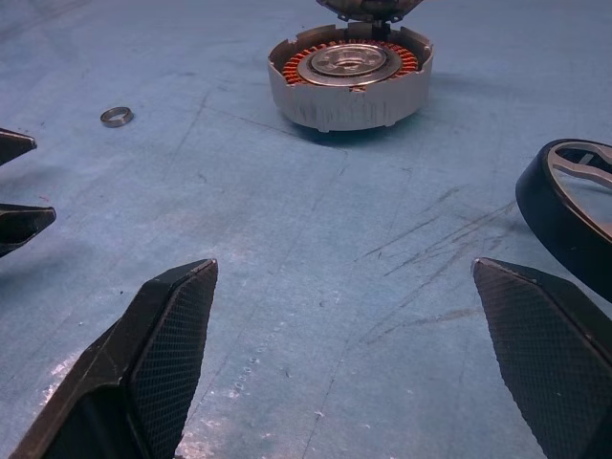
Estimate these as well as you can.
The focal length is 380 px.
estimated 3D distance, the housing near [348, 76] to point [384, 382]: 0.161 metres.
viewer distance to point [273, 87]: 0.223 metres.
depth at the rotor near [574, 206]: 0.138 metres.
